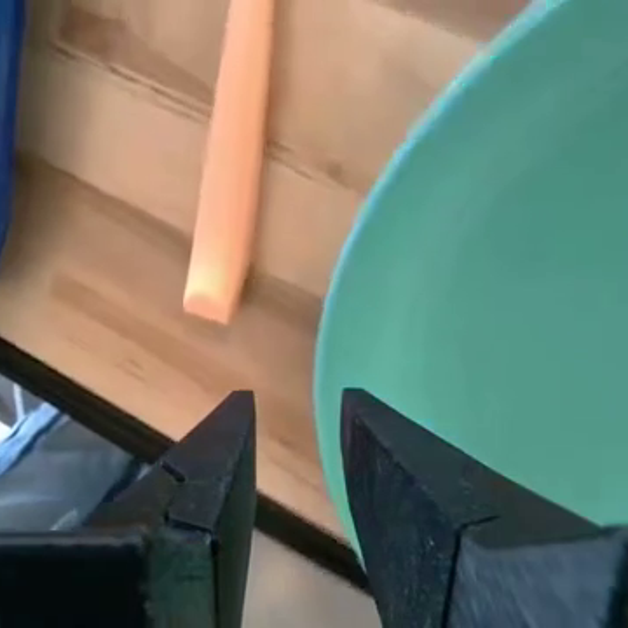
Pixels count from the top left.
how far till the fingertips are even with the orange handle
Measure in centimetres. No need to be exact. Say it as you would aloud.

Nine centimetres.

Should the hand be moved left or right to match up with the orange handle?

Left.

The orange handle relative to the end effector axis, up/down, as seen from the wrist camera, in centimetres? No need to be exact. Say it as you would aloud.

Up: five centimetres.

